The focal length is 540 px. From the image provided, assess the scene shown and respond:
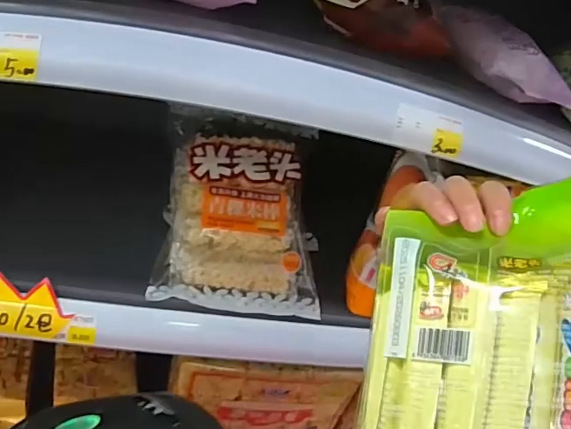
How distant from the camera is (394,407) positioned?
0.27m

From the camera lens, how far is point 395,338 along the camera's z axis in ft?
0.90

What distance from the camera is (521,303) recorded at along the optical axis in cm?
24.8

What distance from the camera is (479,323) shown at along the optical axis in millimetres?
253

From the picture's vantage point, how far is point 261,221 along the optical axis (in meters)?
0.50

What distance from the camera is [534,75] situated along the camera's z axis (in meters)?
0.42

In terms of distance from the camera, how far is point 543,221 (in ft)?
0.92

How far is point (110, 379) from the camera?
618 millimetres
